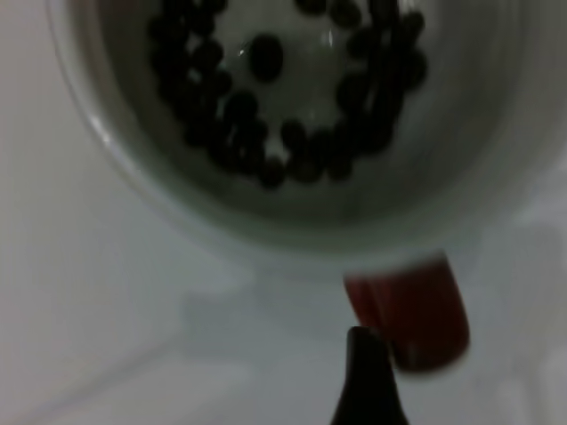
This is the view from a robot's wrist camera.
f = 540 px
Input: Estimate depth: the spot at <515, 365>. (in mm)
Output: around 201 mm
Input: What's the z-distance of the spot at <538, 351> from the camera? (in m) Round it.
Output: around 0.20 m
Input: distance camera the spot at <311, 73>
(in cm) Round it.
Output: around 17 cm
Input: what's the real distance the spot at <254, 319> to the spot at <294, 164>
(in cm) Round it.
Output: around 6 cm
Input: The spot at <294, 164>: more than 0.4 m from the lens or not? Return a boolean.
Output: false
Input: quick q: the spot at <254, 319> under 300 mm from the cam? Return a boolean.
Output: true
